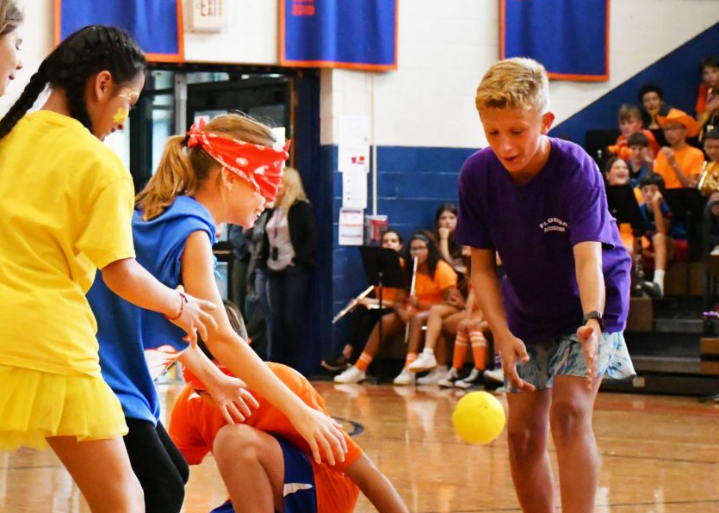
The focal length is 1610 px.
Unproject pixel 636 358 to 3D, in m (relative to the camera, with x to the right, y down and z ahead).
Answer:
(2.25, 0.83, 13.23)

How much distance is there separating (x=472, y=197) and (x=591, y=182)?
350 millimetres

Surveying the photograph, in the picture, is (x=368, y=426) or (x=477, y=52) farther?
(x=477, y=52)

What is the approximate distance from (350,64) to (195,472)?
25.4 ft

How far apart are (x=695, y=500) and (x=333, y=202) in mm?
8270

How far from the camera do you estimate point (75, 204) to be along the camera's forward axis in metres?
3.07

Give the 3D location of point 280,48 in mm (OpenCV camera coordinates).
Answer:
(-699, -1833, 14232)

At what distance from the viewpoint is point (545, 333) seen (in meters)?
4.41

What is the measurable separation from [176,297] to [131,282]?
95 millimetres

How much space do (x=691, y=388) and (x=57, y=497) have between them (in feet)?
24.3

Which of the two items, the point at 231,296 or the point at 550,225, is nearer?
the point at 550,225

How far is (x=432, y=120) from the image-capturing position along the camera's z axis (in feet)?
48.6

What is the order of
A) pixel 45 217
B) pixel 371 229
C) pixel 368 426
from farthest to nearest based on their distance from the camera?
1. pixel 371 229
2. pixel 368 426
3. pixel 45 217

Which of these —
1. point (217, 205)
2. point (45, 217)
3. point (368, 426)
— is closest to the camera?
point (45, 217)

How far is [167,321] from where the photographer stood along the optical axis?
389cm

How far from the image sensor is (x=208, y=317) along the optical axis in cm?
314

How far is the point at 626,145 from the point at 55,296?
1149cm

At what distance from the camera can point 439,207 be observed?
14641mm

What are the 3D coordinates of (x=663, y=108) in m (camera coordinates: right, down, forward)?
(2.87, -1.40, 15.44)

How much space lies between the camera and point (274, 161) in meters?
3.93

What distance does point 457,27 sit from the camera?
1494cm

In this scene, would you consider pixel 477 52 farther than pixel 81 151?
Yes

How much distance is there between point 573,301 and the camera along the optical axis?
4.38 metres
